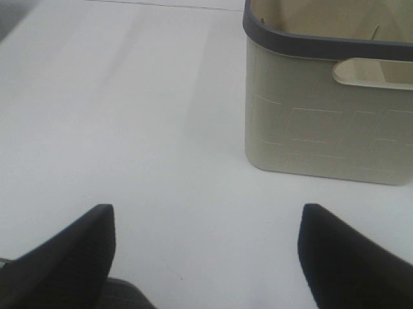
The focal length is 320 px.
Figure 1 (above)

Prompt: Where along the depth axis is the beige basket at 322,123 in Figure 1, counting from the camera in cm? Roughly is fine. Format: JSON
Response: {"value_cm": 33}

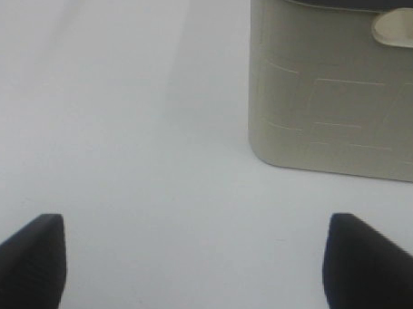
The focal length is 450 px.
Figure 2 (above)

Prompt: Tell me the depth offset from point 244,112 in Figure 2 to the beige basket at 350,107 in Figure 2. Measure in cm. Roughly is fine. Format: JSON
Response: {"value_cm": -13}

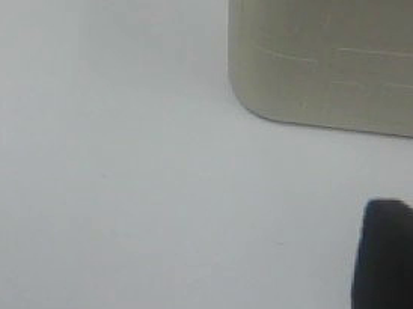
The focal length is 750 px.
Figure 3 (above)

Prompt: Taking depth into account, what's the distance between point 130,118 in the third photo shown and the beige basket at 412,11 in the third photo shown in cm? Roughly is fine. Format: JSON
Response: {"value_cm": 17}

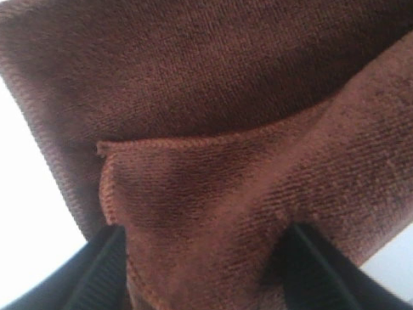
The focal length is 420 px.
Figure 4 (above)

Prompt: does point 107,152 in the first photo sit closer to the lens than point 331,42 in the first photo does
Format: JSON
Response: {"value": false}

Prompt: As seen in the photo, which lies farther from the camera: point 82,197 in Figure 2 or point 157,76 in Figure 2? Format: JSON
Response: {"value": "point 157,76 in Figure 2"}

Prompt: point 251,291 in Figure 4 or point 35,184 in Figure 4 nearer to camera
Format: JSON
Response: {"value": "point 251,291 in Figure 4"}

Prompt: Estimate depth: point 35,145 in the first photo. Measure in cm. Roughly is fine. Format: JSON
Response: {"value_cm": 46}

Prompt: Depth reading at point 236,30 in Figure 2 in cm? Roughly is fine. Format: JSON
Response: {"value_cm": 55}

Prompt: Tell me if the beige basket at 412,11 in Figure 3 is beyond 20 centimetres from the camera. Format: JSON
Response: {"value": true}

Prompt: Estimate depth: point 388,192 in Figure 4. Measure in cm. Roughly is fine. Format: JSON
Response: {"value_cm": 11}

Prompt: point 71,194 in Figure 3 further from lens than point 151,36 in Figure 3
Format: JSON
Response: {"value": false}

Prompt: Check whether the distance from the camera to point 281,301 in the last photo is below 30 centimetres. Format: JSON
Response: {"value": true}

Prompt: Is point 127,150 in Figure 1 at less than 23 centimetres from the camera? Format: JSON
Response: {"value": false}

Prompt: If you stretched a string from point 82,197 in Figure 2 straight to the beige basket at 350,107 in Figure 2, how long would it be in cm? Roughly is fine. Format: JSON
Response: {"value_cm": 24}

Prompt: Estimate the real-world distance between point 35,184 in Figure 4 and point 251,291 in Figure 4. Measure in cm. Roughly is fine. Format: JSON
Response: {"value_cm": 39}

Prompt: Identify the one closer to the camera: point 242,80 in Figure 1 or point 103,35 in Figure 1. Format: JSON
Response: {"value": "point 242,80 in Figure 1"}

